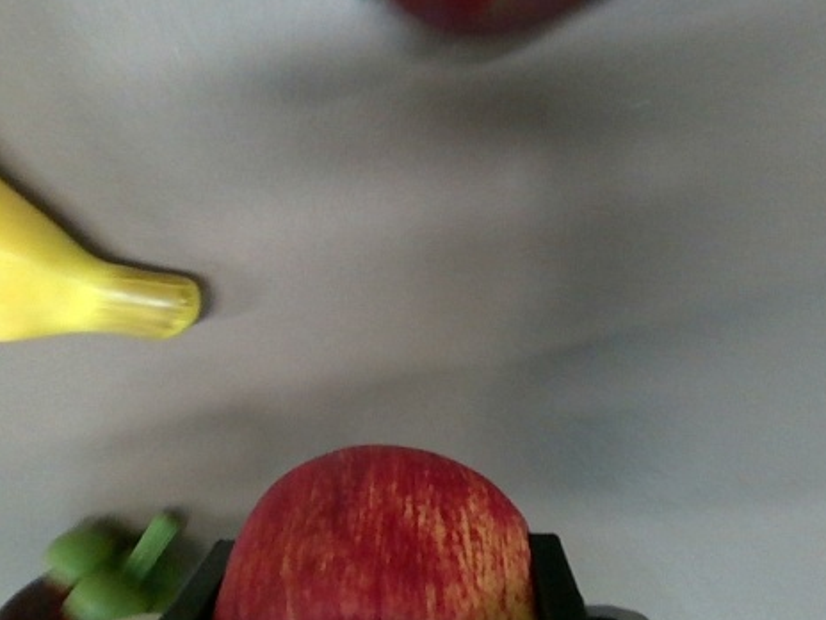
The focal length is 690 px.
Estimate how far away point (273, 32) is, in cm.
15.4
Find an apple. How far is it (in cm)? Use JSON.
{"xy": [376, 603], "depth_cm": 11.5}
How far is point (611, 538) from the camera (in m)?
0.221
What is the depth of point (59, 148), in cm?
16.8
